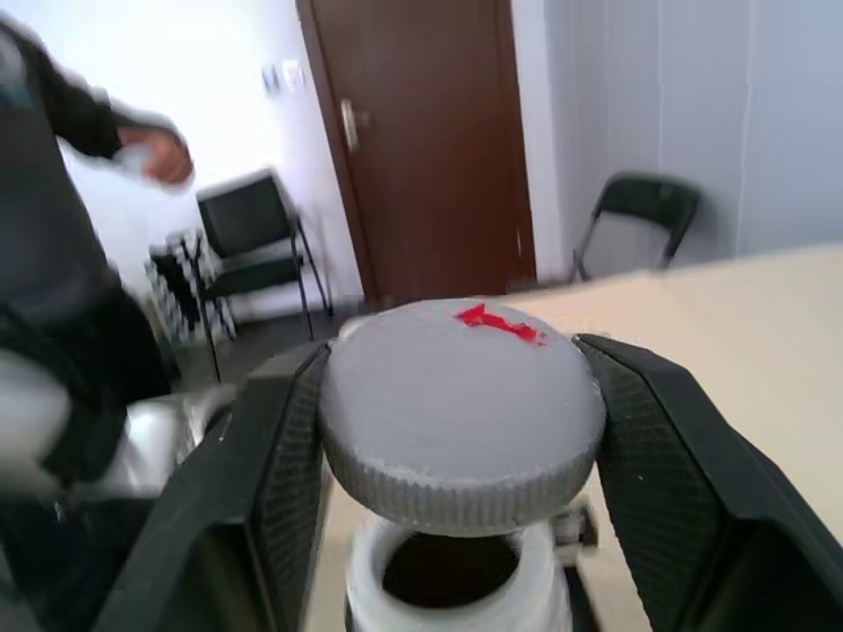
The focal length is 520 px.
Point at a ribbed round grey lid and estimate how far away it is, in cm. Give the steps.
Position in the image: (464, 414)
Edge pixels: (322, 418), (603, 418)
Size in the image = 603 - 322 = 281 px
Real size: about 4.5 cm
Depth = focal length * real size / size in the image = 520 * 4.5 / 281 = 8.3 cm
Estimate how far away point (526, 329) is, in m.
0.099
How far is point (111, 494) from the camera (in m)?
0.289
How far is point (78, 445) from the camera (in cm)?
28.1
